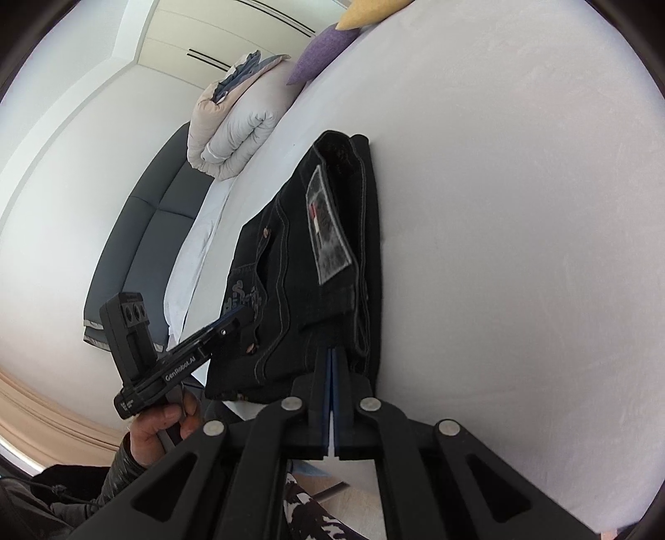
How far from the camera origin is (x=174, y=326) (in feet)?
3.737

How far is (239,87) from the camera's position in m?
1.119

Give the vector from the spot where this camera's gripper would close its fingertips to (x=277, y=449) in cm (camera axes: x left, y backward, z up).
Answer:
(1.6, 7.0, -0.6)

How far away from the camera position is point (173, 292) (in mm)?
1236

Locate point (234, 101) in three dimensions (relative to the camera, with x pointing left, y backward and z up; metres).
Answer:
(0.580, -1.146, 1.125)

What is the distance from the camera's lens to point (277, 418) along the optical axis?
0.237 feet

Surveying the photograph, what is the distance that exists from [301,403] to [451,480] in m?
0.053

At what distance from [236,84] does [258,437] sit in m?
1.760

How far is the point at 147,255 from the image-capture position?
146.6cm

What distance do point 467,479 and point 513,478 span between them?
0.050 ft

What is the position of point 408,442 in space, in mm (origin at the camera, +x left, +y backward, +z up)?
(-21, -62, -42)

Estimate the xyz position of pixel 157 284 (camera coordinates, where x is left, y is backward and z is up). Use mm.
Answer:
(1166, -1442, 51)

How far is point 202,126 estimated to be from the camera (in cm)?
117.9

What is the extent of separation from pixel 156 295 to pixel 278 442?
1766mm

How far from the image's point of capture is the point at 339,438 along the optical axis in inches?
2.74

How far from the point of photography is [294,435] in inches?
2.78

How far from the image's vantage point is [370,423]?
0.245ft

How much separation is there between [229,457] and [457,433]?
70 mm

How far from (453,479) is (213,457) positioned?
6.3 cm
